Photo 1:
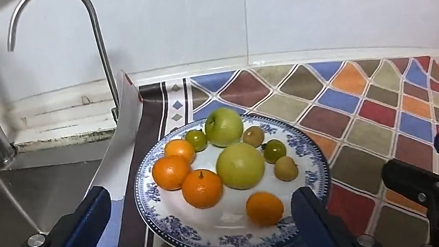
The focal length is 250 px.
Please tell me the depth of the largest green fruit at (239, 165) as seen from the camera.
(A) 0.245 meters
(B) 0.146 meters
A
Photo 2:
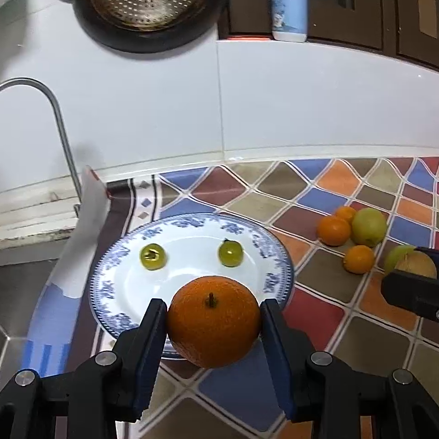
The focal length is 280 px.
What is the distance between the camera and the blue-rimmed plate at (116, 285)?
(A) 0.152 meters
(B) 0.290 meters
B
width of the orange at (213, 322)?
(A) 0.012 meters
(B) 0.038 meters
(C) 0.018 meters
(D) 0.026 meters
B
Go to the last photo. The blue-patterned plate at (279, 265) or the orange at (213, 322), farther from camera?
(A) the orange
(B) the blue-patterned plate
B
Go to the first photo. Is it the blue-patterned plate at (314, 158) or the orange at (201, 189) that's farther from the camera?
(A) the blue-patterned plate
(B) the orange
A
